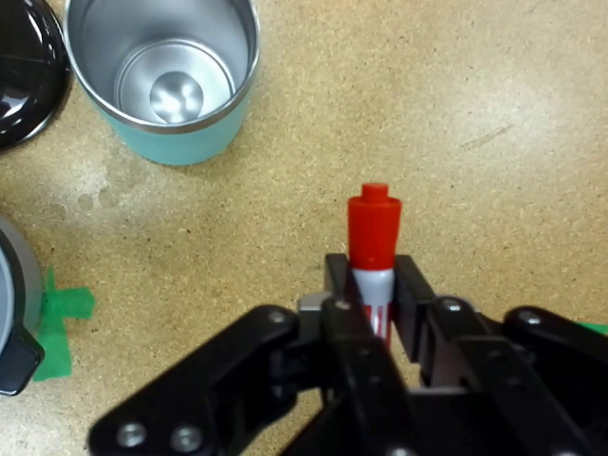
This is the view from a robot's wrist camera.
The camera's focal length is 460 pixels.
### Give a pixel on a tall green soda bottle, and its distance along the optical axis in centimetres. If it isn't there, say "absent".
absent

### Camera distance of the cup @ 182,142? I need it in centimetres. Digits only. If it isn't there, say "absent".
23.3

